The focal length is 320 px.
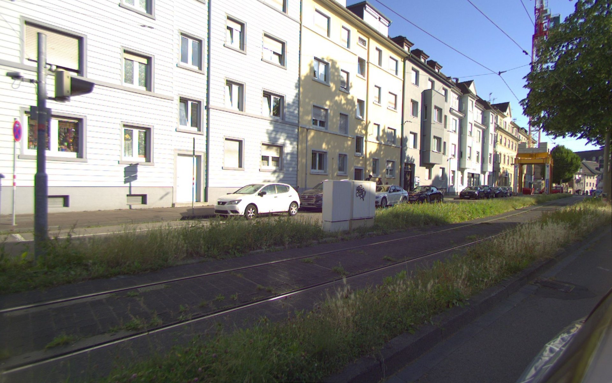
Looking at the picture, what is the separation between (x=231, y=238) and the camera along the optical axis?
663cm

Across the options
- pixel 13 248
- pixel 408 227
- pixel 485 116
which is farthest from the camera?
pixel 485 116

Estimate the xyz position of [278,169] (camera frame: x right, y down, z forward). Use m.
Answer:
(-1.40, -1.05, 19.01)

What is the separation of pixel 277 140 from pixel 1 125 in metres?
12.0

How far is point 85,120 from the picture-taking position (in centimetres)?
1191

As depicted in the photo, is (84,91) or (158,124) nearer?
(84,91)

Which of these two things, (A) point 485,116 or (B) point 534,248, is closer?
(B) point 534,248

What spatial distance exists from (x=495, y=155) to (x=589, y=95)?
42.0 meters

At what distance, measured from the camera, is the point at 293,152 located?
19.9 meters

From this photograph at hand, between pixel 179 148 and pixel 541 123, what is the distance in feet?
82.4

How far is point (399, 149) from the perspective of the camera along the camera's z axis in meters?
30.3

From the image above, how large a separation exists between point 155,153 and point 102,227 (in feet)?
16.4

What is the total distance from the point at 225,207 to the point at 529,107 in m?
24.7

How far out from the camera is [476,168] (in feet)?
159

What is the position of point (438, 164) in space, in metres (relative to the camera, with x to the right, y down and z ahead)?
(16.05, -2.62, 37.13)

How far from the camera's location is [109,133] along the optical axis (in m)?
12.5

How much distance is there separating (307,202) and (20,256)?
39.3ft

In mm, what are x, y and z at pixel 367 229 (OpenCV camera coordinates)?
(1873, 1142, 8955)

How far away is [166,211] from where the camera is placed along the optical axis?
12882mm

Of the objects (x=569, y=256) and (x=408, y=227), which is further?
(x=408, y=227)

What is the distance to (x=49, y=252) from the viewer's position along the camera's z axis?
4537 mm

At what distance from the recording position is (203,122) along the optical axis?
50.9 feet

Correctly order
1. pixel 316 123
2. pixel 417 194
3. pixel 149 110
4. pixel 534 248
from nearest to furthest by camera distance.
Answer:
pixel 534 248 < pixel 149 110 < pixel 316 123 < pixel 417 194
